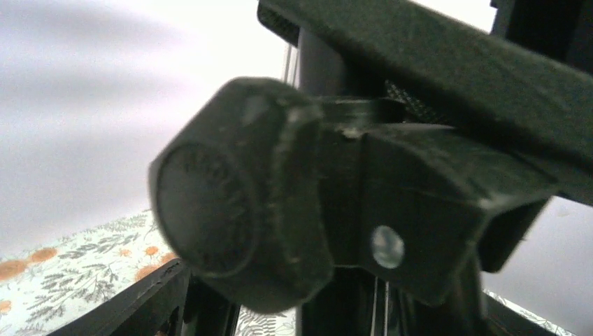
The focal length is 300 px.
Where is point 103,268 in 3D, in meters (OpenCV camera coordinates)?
(-0.274, 0.143, 0.424)

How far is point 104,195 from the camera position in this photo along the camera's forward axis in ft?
1.63

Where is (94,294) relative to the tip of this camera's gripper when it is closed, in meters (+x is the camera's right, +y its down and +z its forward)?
(-0.263, 0.128, 0.289)

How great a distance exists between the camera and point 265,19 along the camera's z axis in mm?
73

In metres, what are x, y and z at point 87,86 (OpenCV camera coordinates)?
(-0.297, -0.114, 0.422)

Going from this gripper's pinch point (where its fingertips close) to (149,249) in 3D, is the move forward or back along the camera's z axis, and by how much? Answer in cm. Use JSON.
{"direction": "forward", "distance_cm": 37.7}

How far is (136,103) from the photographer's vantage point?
484mm

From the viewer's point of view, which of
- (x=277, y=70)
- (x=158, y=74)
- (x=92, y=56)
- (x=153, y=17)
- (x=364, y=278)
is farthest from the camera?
(x=277, y=70)

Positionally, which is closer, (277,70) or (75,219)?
(75,219)

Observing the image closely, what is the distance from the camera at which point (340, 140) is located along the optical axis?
4.8 cm

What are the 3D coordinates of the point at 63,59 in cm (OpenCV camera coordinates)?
(-30.6, -14.0, 39.0)

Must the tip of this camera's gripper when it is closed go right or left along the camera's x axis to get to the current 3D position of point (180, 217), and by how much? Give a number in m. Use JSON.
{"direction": "left", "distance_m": 0.018}

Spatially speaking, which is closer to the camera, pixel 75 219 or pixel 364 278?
pixel 364 278

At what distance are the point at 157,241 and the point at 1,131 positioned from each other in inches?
9.70

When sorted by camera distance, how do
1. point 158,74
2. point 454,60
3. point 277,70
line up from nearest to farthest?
point 454,60 → point 158,74 → point 277,70

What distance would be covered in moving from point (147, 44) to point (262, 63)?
255 mm

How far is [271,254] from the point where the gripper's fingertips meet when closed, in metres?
0.06

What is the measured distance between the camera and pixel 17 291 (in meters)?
0.37

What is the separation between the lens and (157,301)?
7.5 centimetres

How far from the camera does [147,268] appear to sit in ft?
1.44

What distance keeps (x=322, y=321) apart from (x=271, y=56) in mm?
671

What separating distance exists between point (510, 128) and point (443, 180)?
1.0cm

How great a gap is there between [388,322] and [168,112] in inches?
21.35

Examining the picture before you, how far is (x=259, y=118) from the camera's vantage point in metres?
0.04

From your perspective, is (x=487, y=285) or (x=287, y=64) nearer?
(x=487, y=285)

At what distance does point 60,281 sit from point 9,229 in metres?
0.11

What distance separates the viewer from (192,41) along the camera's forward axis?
1.702 ft
